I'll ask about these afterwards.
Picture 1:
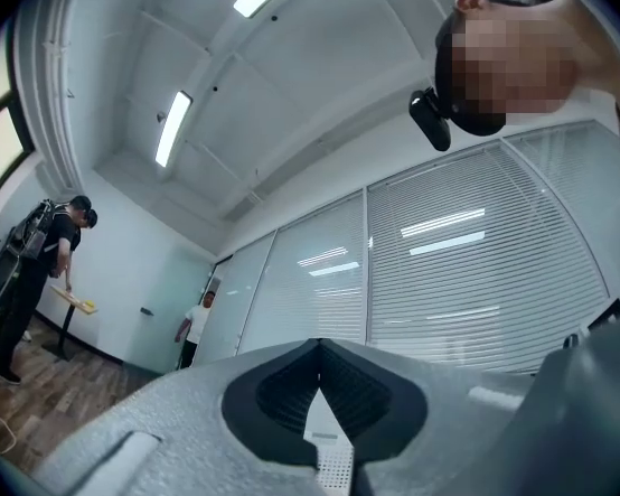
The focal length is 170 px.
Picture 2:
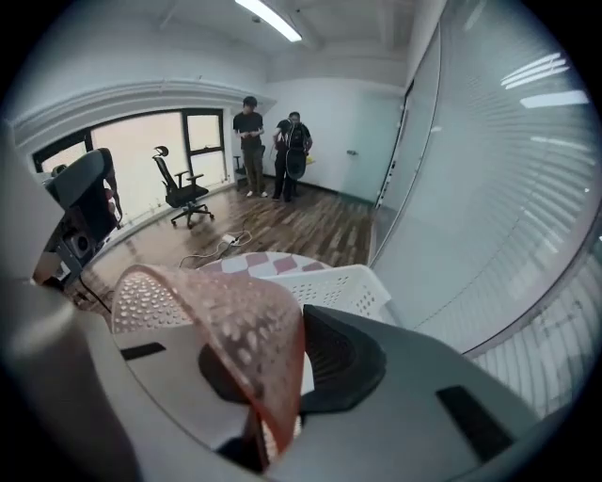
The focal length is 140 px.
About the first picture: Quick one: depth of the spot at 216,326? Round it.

1.8 metres

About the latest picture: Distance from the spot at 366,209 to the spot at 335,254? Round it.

1.8 metres

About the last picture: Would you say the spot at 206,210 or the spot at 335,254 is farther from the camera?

the spot at 206,210

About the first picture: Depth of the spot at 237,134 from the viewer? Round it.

2.1 metres

